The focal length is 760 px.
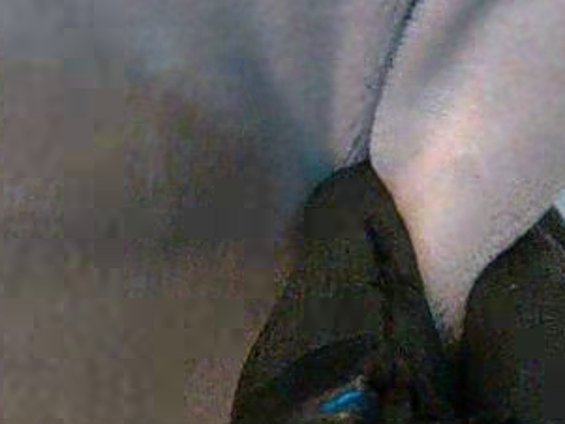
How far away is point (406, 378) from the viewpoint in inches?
2.49

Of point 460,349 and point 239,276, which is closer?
point 460,349

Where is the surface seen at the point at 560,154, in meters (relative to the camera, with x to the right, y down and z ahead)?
(0.027, -0.006, 0.072)

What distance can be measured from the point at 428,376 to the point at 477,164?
21mm

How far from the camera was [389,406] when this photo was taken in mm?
62

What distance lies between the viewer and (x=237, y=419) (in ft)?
0.23

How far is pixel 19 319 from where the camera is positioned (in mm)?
82

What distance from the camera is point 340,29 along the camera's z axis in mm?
83

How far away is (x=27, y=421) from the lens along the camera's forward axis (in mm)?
82

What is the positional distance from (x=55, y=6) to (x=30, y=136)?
0.55 inches

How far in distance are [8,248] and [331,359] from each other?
0.04 m

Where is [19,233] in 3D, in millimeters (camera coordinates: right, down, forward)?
(-27, 2, 82)

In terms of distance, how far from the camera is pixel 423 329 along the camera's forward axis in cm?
6.8

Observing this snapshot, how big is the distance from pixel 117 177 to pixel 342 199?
0.085 feet

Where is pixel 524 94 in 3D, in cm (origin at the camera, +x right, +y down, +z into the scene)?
(2.4, -1.1, 7.2)

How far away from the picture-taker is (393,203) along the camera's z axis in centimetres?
7.8

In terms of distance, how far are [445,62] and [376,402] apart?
0.03 meters

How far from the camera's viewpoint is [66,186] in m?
0.09

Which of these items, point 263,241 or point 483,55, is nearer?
point 483,55

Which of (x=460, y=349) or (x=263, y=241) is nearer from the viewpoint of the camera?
(x=460, y=349)
